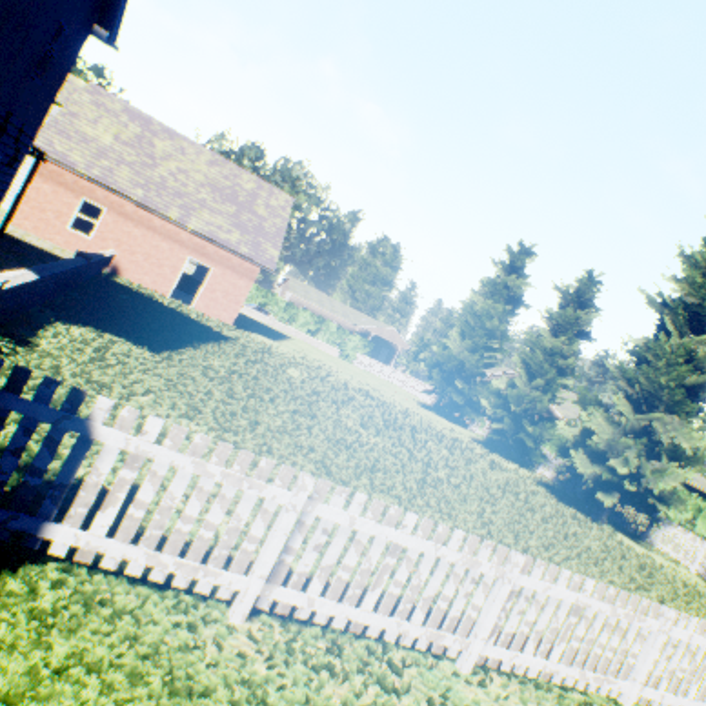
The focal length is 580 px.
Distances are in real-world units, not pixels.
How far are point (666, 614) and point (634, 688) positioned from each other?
0.96m

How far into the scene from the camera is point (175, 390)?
11.5 metres

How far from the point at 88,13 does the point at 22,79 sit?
3.45 metres

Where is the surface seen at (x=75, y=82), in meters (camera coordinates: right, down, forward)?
(-18.27, -18.12, 40.99)

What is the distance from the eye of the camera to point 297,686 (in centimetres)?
461

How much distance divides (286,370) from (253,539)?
658 inches

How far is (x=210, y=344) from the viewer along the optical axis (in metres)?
19.2

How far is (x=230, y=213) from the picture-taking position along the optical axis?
3033 cm

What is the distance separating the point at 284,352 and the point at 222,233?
6463 mm

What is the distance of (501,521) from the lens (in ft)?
45.0

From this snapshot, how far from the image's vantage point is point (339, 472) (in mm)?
11223

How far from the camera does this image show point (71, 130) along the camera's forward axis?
91.2ft

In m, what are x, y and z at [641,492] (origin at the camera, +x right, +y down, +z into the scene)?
(11.65, 5.60, 22.36)

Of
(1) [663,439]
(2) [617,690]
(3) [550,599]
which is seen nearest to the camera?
(3) [550,599]

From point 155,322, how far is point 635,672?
1615cm

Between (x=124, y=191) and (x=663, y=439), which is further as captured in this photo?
(x=124, y=191)

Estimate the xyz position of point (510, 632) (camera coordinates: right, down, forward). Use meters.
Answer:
(1.70, 2.97, 6.10)

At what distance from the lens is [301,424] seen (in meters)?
14.0

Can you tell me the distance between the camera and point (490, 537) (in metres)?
11.8

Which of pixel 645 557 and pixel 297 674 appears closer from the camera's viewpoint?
pixel 297 674

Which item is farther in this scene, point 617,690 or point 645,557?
point 645,557

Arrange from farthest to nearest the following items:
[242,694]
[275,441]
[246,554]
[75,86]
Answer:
[75,86] → [275,441] → [246,554] → [242,694]

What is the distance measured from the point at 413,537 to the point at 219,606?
1.79 meters
